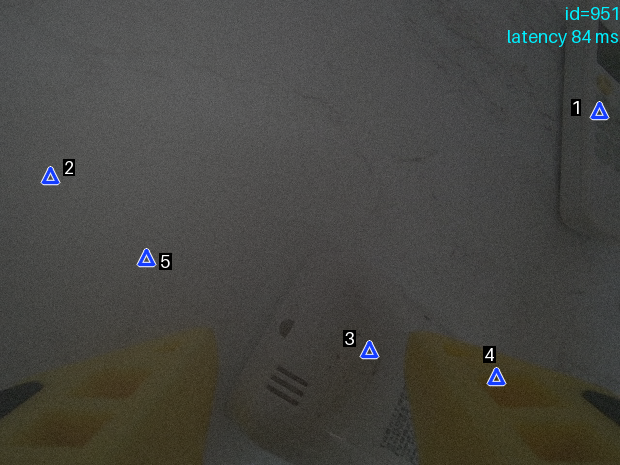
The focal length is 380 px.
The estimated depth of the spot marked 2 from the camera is 82 mm.
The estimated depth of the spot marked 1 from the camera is 192 mm.
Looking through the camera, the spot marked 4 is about 69 mm away.
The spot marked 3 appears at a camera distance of 99 mm.
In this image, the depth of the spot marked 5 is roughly 90 mm.
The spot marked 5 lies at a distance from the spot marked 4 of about 79 mm.
